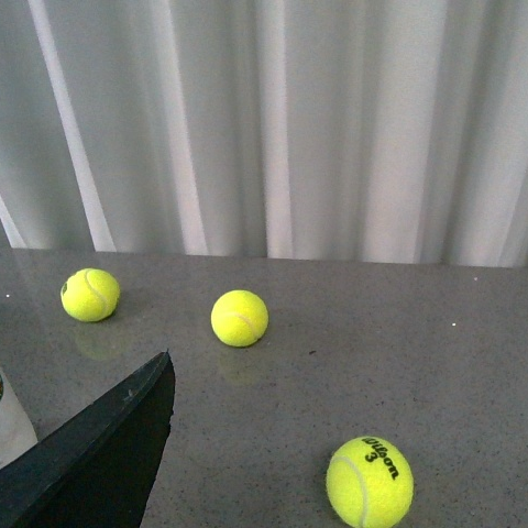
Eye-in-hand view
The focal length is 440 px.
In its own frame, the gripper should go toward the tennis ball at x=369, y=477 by three centimetres to the right and twenty-two centimetres down.
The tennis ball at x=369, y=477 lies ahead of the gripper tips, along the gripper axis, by twelve centimetres.
